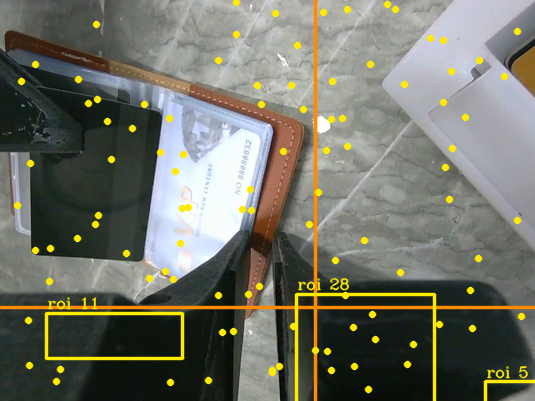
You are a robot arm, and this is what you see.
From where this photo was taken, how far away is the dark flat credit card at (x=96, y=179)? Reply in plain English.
Estimated at 0.16 metres.

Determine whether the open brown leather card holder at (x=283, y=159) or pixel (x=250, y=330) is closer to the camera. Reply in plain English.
the open brown leather card holder at (x=283, y=159)

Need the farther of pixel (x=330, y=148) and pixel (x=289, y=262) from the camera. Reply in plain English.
Pixel (x=330, y=148), it's more distant.

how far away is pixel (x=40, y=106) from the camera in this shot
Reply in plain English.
I'd say 0.13 metres.

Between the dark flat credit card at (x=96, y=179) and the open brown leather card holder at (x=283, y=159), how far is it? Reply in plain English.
About 0.09 metres.

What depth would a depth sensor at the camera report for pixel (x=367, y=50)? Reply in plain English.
0.12 metres.

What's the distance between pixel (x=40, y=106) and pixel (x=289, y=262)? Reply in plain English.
About 0.12 metres.

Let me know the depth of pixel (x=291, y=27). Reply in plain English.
I'd say 0.13 metres.

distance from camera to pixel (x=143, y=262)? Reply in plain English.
0.19 metres.

